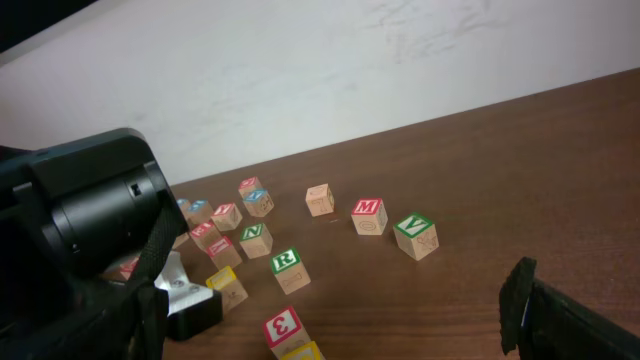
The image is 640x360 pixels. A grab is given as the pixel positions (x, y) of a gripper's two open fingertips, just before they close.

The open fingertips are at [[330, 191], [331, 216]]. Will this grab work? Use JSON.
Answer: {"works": true}

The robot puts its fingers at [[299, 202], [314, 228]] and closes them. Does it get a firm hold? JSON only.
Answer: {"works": false, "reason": "slips"}

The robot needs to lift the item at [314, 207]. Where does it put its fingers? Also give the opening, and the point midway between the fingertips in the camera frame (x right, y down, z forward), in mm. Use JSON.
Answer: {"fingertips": [[300, 221], [342, 191]], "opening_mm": 76, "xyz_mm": [7, 38, 452]}

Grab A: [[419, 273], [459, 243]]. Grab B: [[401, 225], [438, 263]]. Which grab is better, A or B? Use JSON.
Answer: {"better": "B", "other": "misses"}

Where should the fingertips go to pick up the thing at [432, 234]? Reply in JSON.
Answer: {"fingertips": [[398, 256], [436, 229]]}

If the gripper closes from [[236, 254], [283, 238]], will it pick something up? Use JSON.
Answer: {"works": false, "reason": "blocked"}

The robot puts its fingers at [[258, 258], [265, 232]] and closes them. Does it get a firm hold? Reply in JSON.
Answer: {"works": true}

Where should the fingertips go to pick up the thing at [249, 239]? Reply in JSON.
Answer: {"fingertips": [[258, 263], [274, 226]]}

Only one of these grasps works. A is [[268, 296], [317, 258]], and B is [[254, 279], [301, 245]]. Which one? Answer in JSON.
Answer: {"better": "A", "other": "misses"}

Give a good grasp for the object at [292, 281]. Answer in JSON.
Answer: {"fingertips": [[271, 287], [314, 264]]}

